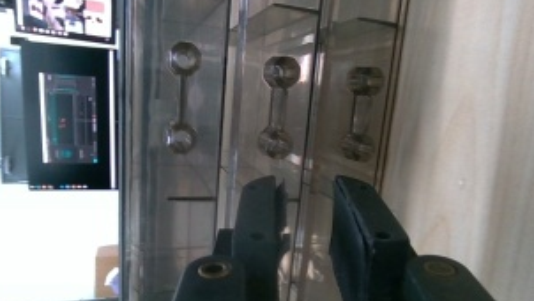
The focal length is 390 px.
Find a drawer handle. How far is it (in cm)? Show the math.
Position in the image: (278, 107)
Edges: (275, 158), (283, 56)
Apparent size = sqrt((283 - 275)^2 + (158 - 56)^2) = 102 px
Real size: about 3.7 cm
Distance from the camera = focal length * real size / apparent size = 390 * 3.7 / 102 = 14.1 cm
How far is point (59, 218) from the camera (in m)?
3.272
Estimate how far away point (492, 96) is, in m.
0.115
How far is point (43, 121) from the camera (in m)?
1.628
